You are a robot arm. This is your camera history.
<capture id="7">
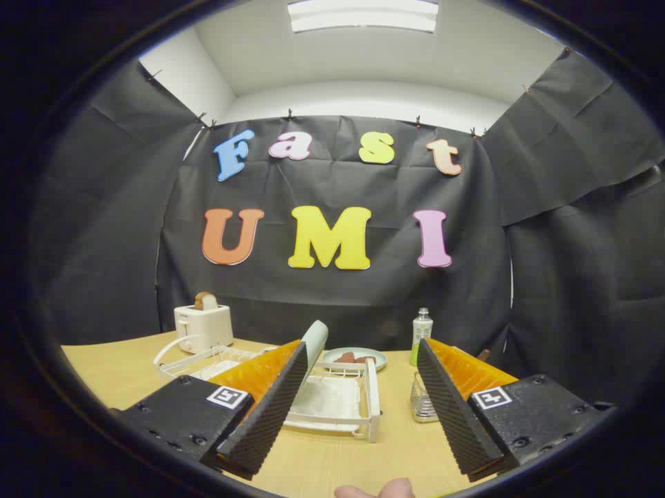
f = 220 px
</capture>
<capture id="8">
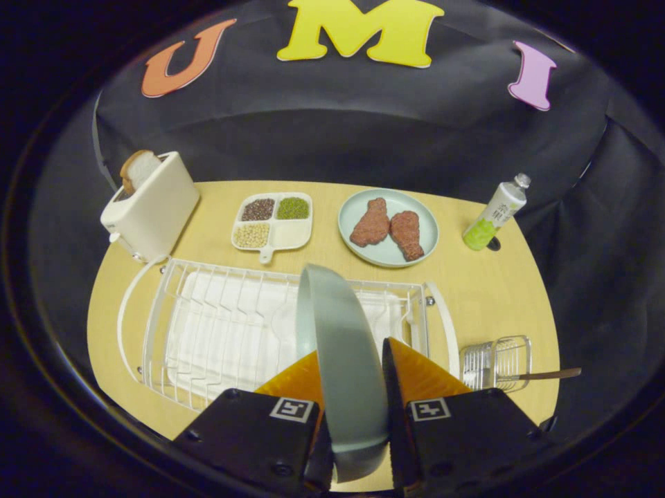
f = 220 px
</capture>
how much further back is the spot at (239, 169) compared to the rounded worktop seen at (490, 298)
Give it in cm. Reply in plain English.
By about 24.1 cm.
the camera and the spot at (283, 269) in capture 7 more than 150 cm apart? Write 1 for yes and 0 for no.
0
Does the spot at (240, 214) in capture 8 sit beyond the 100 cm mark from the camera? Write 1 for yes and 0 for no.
0
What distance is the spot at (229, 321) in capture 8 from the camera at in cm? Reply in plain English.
The depth is 33.1 cm.
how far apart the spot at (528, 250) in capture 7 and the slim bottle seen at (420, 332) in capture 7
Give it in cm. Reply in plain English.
It's about 72.2 cm.
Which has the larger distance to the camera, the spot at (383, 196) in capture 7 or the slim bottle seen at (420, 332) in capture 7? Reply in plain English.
The spot at (383, 196) in capture 7 is the farther one.
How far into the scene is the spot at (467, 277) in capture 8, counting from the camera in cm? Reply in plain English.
Around 39.8 cm.
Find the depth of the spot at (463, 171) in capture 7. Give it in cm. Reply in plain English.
Around 100.8 cm.
